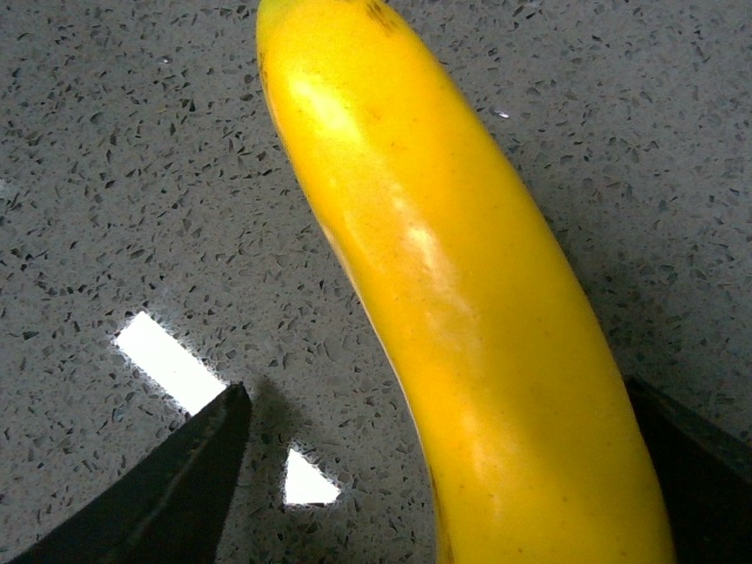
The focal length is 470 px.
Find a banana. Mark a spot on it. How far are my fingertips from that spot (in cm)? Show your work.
Where the fingertips would meet: at (413, 392), depth ≈ 10.0 cm
Banana: at (484, 322), depth ≈ 7.3 cm
Forward = object depth - fingertip depth = 7.3 - 10.0 = -2.7 cm
Right of the fingertips ≈ 0.9 cm
Down from the fingertips ≈ -1.7 cm
Total distance = √(forward² + right² + down²) = √((-2.7)² + 0.9² + (-1.7)²) = 3.3 cm
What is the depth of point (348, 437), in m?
0.111
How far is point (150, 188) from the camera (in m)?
0.124
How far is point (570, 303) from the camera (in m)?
0.076
